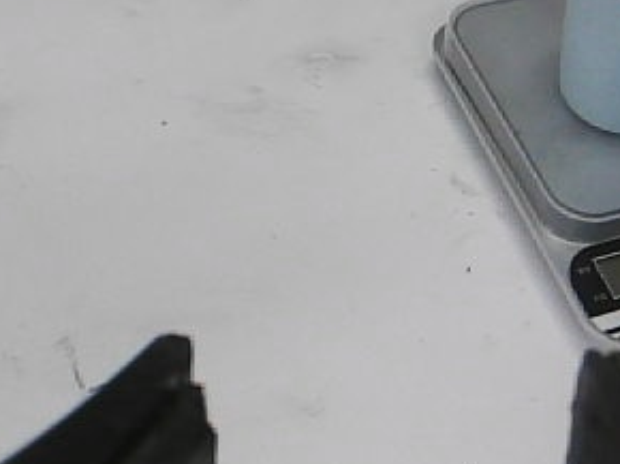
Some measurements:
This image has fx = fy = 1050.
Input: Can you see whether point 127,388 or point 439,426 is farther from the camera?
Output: point 439,426
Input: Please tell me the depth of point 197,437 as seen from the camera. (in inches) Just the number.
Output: 4.6
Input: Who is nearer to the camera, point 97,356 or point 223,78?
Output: point 97,356
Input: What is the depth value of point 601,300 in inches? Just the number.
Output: 16.7
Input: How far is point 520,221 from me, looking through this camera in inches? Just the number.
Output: 18.7
